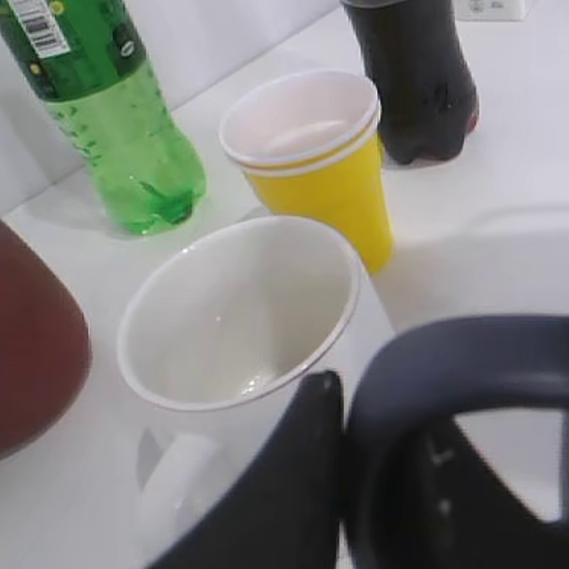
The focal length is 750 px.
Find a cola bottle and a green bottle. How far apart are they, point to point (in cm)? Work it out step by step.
Cola bottle: at (403, 28), depth ~ 36.2 cm
Green bottle: at (82, 58), depth ~ 36.2 cm
Gap in the image plane ~ 15.5 cm
Depth gap = 36.2 - 36.2 = 0.0 cm
Distance = sqrt(gap in the image plane**2 + depth gap**2) = sqrt(15.5**2 + 0.0**2) = 15.5 cm
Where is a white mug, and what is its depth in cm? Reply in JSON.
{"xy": [235, 324], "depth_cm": 28.0}
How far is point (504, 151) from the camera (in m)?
0.407
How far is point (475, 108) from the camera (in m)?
0.418
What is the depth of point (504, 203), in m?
0.373
